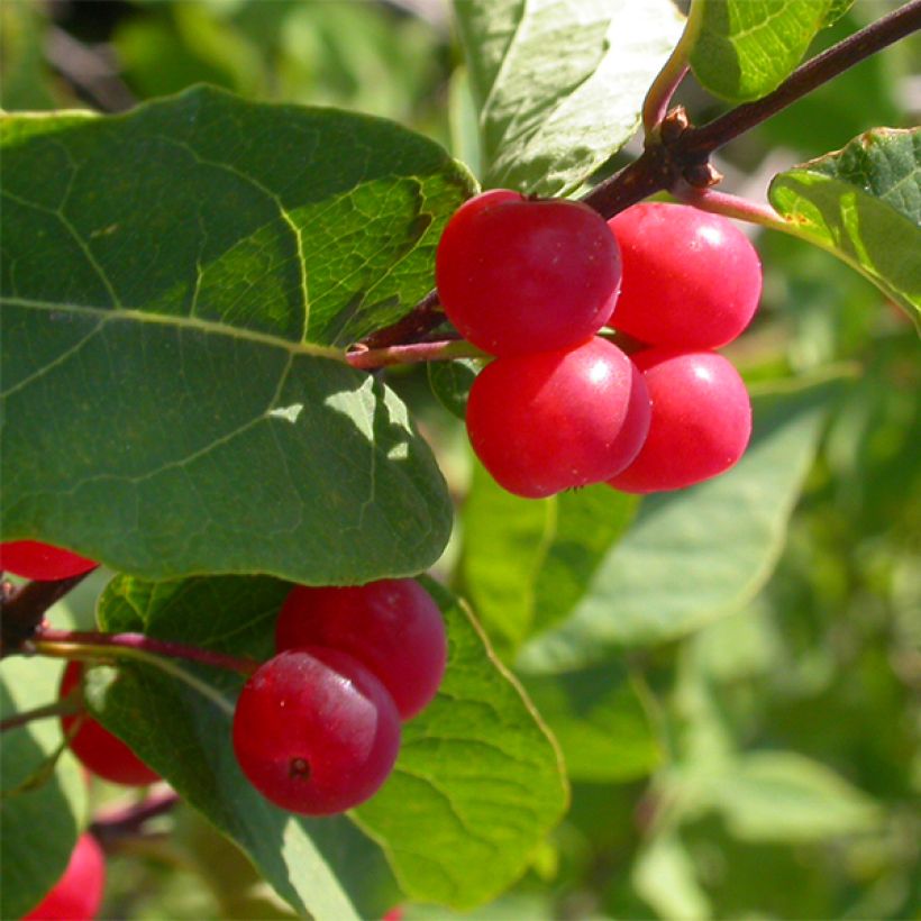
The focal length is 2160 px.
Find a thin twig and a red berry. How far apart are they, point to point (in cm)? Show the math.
Thin twig: pixel (131, 645), depth ≈ 10.6 cm
Red berry: pixel (527, 272), depth ≈ 9.1 cm
Offset across the image ≈ 2.5 cm
Depth offset = 10.6 - 9.1 = 1.5 cm
Straight-line distance = √(offset across the image² + depth offset²) = √(2.5² + 1.5²) = 2.9 cm
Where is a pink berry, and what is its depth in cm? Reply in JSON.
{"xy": [557, 417], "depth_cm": 9.2}
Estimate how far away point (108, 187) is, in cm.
8.6
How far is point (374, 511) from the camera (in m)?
0.095
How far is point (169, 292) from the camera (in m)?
0.090
